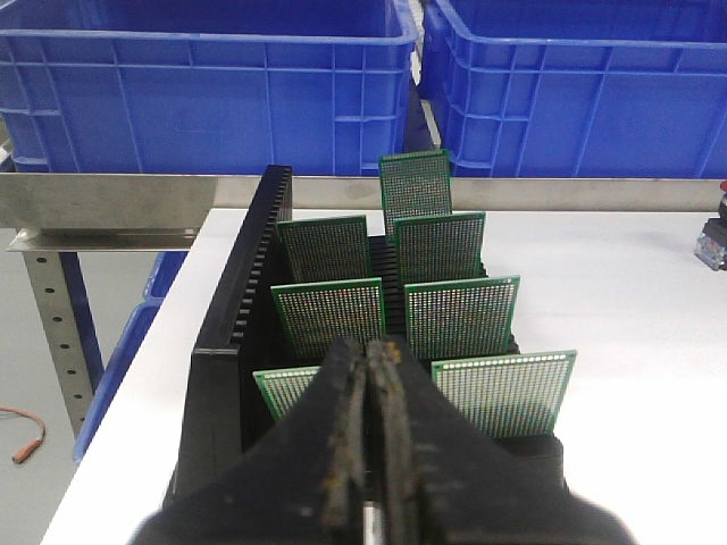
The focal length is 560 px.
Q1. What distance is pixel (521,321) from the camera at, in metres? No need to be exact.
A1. Looks like 0.44 metres.

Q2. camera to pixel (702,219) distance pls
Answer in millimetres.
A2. About 608 millimetres from the camera.

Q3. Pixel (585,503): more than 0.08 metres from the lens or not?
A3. No

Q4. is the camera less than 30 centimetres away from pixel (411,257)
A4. No

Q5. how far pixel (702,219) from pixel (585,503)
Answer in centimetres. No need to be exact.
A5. About 65 centimetres apart.

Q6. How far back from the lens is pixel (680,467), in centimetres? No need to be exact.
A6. 31 centimetres, roughly.

